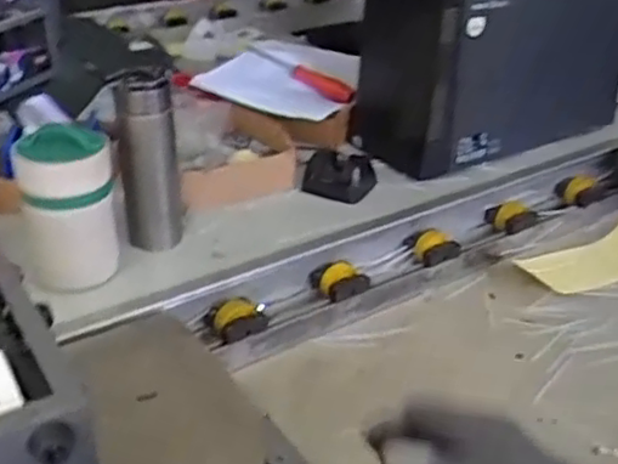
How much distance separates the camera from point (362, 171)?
3.520 feet

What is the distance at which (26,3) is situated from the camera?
1371mm

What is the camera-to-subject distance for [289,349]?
0.878m

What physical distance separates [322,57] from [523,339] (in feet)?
2.037

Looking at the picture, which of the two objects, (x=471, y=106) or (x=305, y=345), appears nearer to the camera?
(x=305, y=345)

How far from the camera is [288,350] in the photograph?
2.869 ft

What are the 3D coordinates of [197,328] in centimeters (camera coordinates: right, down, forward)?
(-12.3, 10.6, 86.7)

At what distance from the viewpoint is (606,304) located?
988mm

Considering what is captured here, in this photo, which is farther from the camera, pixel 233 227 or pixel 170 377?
pixel 233 227

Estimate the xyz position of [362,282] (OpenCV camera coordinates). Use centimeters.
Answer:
(6.3, 6.0, 93.9)

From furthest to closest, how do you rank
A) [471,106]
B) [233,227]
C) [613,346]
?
1. [471,106]
2. [233,227]
3. [613,346]

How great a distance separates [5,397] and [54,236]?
1.296ft

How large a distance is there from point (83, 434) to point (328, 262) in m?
0.536

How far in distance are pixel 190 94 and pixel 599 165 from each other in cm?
62.3

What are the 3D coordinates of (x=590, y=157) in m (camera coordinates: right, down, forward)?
(0.426, -0.113, 1.211)

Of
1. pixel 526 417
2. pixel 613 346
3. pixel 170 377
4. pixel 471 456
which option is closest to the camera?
pixel 471 456

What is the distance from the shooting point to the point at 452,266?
102.3 cm

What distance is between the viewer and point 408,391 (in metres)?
0.843

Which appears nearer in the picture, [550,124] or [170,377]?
[170,377]

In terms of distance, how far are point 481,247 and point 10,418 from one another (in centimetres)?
72.9

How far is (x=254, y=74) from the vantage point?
1252mm

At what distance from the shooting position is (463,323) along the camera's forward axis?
3.123ft

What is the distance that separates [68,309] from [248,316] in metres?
0.198
